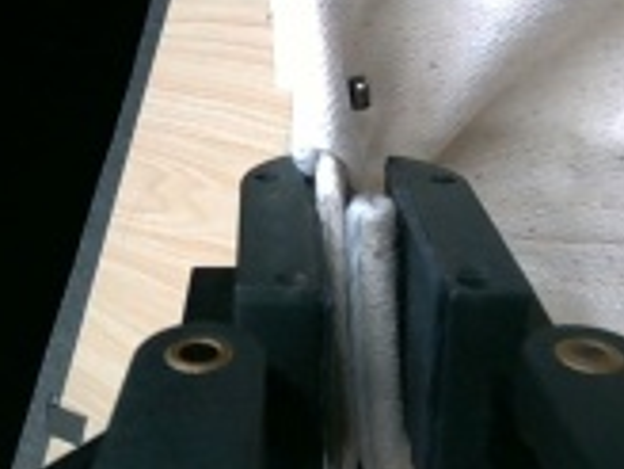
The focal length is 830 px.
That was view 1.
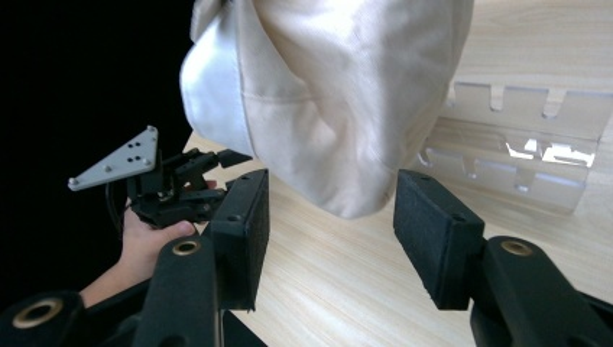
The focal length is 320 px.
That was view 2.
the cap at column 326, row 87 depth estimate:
15.5 centimetres
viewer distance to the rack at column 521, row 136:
28.7 centimetres
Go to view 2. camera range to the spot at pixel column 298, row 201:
40.8 centimetres
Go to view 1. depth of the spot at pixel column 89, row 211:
127.5 centimetres
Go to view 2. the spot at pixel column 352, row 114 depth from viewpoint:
16.0 centimetres
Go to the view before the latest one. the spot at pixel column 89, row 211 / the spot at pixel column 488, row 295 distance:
125.2 centimetres
